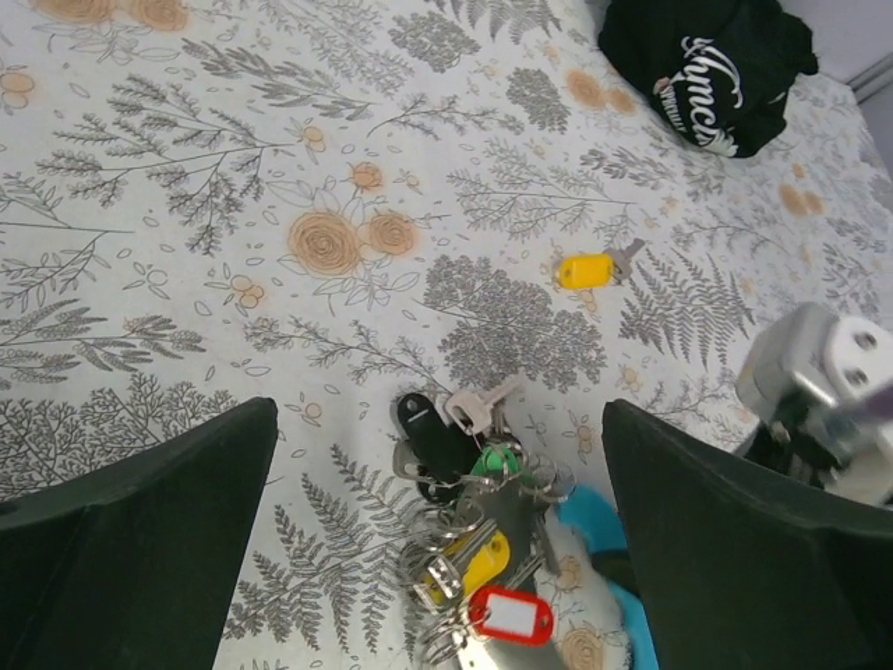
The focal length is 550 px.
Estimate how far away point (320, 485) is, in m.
0.25
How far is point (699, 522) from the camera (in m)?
0.09
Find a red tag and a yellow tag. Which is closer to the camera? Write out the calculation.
Red tag: at (509, 614), depth ≈ 25.3 cm
Yellow tag: at (578, 271), depth ≈ 35.7 cm
Depths: 25.3 < 35.7
Answer: red tag
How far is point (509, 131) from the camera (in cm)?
39.0
